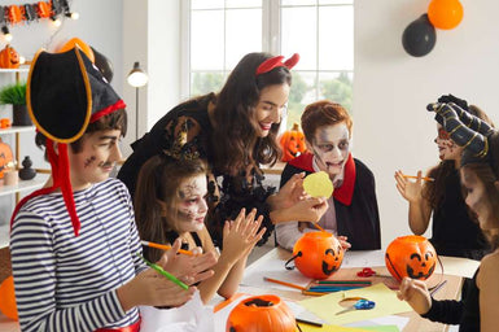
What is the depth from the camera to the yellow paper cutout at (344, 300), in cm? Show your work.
Edges: (299, 302), (411, 310)
True size parallel to the image plane ≈ 31.7 cm
Apparent size = √((411 − 299)² + (310 − 302)²) = 112 px
Focal length ≈ 680 px
Depth = focal length × true size ÷ apparent size = 680 × 31.7 ÷ 112 = 192.5 cm
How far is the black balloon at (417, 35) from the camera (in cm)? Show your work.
Edges: (422, 14), (422, 57)
True size parallel to the image plane ≈ 26.3 cm
Apparent size = 57 − 14 = 43 px
Depth = focal length × true size ÷ apparent size = 680 × 26.3 ÷ 43 = 415.9 cm
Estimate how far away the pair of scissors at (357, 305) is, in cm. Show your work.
Edges: (335, 313), (375, 306)
True size parallel to the image plane ≈ 11.3 cm
Apparent size = √((375 − 335)² + (313 − 306)²) = 41 px
Depth = focal length × true size ÷ apparent size = 680 × 11.3 ÷ 41 = 187.4 cm
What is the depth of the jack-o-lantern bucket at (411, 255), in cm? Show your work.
Edges: (384, 259), (438, 259)
True size parallel to the image plane ≈ 17.0 cm
Apparent size = 438 − 384 = 54 px
Depth = focal length × true size ÷ apparent size = 680 × 17.0 ÷ 54 = 214.1 cm
